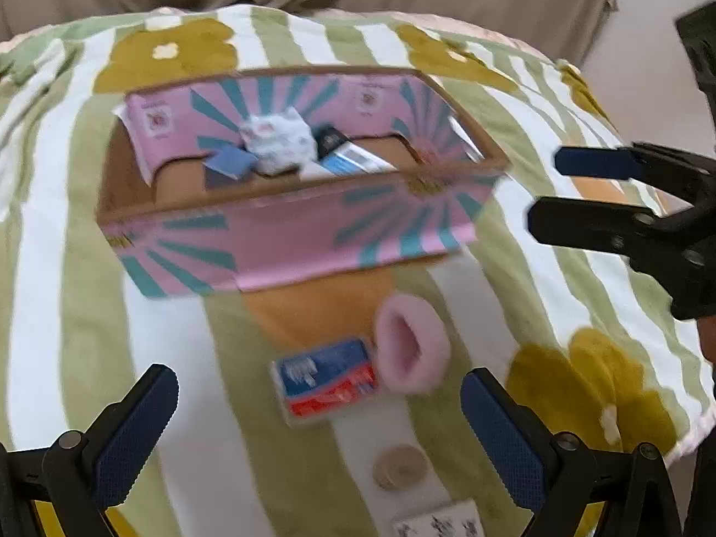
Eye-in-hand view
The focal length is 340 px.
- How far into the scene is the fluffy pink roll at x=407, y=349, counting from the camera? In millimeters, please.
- 242 millimeters
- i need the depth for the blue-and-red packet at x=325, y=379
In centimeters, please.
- 23 centimeters
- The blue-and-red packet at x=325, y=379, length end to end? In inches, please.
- 3 inches
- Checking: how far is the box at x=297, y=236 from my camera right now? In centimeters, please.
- 24 centimeters
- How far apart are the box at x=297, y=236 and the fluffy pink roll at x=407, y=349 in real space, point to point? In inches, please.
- 5 inches
